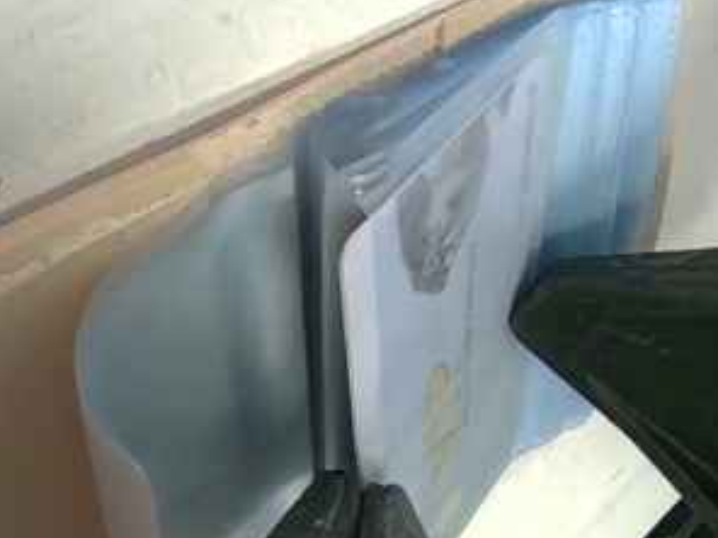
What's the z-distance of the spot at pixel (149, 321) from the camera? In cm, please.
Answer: About 12.0 cm.
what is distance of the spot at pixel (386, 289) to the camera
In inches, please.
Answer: About 5.2 in.
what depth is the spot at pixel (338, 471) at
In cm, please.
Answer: About 14.4 cm.
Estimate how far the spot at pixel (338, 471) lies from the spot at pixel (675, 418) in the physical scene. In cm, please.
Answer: About 6.1 cm.
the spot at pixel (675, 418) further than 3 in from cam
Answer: Yes.
